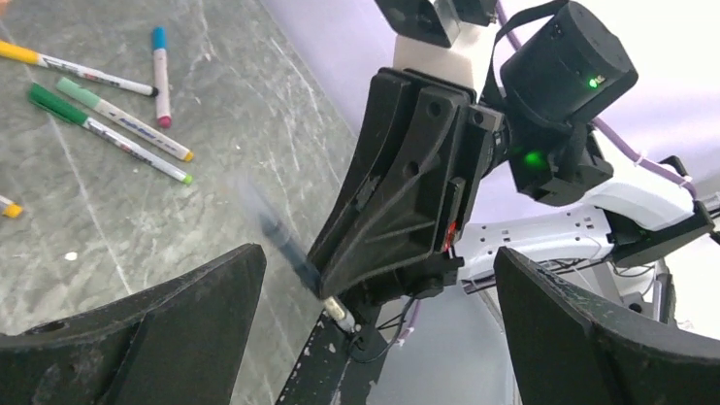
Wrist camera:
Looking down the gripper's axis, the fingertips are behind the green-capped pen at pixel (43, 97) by 19.1 cm.
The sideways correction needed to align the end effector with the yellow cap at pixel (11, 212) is 26.1 cm to the left.
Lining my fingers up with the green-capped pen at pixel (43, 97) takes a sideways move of 27.6 cm to the left.
